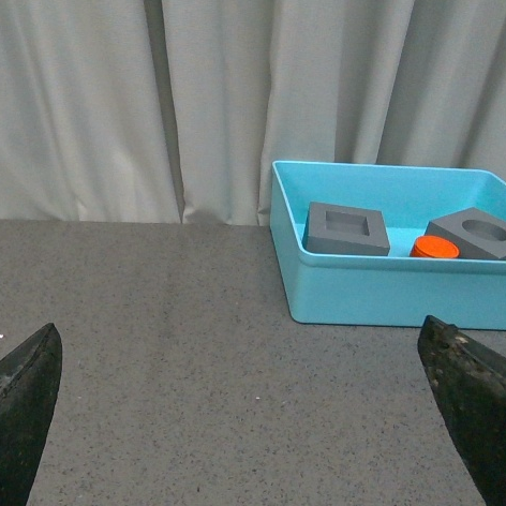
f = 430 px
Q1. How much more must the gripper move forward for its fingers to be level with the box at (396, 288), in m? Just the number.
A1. 0.295

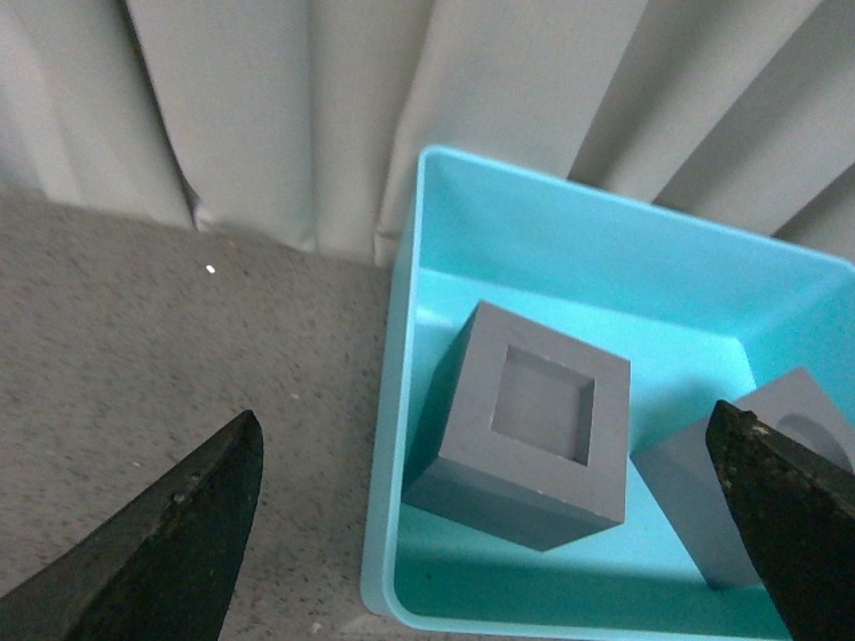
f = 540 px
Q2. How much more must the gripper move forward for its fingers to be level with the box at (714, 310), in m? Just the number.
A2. 0.288

